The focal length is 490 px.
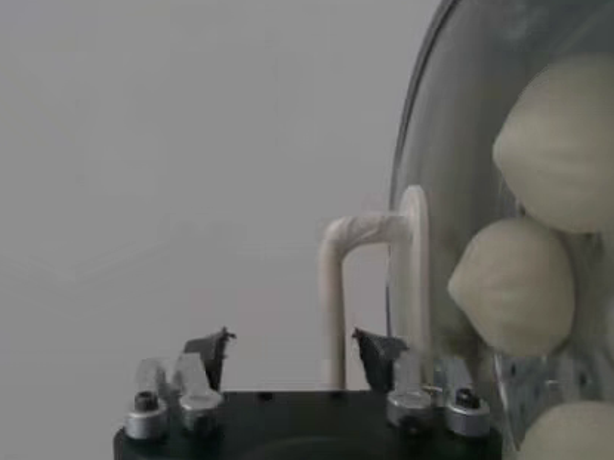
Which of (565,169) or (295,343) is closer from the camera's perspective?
(565,169)

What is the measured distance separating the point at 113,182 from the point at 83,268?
95 millimetres

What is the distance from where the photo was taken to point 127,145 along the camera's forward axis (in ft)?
1.615

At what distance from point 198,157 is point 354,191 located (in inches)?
6.56

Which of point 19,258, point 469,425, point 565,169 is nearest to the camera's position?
point 469,425

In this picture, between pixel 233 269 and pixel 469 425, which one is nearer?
pixel 469 425

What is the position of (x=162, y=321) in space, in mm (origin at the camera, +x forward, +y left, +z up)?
(499, 152, -96)

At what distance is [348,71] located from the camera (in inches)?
20.18

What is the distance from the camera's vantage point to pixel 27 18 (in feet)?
1.575

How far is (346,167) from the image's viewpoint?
0.517 metres

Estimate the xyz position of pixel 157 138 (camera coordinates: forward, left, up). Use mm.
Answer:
(496, 156, 95)

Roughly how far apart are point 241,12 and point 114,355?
38.1 cm

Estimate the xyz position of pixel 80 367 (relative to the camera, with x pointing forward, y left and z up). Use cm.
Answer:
(49.0, 23.7, -14.4)

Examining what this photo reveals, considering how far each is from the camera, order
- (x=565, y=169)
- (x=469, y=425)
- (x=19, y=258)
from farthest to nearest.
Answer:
(x=19, y=258) → (x=565, y=169) → (x=469, y=425)

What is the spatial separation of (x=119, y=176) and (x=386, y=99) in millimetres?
291

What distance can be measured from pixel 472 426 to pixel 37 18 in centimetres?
54.4

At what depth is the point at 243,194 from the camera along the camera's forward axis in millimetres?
508

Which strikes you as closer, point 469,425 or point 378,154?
point 469,425

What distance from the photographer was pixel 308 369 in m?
0.511

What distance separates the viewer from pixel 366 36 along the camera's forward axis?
51.2cm

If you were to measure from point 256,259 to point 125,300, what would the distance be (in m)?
0.145

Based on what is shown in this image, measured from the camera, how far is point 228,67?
0.502 metres

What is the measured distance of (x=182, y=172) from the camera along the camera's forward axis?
1.643ft
